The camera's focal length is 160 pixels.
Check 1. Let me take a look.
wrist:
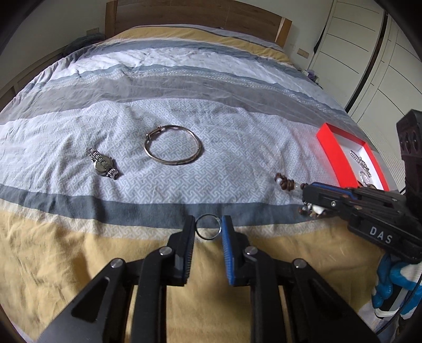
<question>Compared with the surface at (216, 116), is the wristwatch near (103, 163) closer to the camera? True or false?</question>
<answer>true</answer>
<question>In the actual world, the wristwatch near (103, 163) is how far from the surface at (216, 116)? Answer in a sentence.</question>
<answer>The straight-line distance between the wristwatch near (103, 163) and the surface at (216, 116) is 0.175 metres.</answer>
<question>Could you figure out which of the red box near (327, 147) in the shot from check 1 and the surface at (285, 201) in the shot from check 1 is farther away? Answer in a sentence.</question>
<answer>Given the red box near (327, 147) in the shot from check 1 and the surface at (285, 201) in the shot from check 1, the farther one from the lens is the red box near (327, 147) in the shot from check 1.</answer>
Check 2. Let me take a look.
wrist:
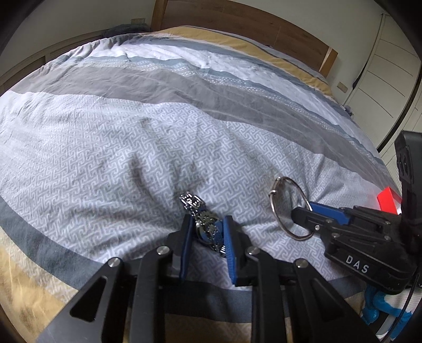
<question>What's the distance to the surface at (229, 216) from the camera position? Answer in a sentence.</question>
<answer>The camera is separated from the surface at (229, 216) by 0.108 metres.</answer>
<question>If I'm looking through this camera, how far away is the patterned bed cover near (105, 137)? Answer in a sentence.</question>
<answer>Along the camera's viewing axis, the patterned bed cover near (105, 137) is 0.124 metres out.</answer>
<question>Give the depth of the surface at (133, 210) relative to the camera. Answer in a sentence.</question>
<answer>In camera coordinates, the surface at (133, 210) has a depth of 0.094 metres.</answer>
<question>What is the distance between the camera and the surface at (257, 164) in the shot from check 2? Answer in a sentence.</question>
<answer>Along the camera's viewing axis, the surface at (257, 164) in the shot from check 2 is 0.147 metres out.</answer>
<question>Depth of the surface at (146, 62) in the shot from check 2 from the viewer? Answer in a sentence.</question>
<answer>The depth of the surface at (146, 62) in the shot from check 2 is 0.292 metres.</answer>
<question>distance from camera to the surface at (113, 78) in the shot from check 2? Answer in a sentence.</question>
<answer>The camera is separated from the surface at (113, 78) in the shot from check 2 by 0.213 metres.</answer>
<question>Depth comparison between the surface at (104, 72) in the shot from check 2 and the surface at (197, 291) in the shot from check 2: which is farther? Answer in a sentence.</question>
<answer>Of the two, the surface at (104, 72) in the shot from check 2 and the surface at (197, 291) in the shot from check 2, the farther is the surface at (104, 72) in the shot from check 2.</answer>
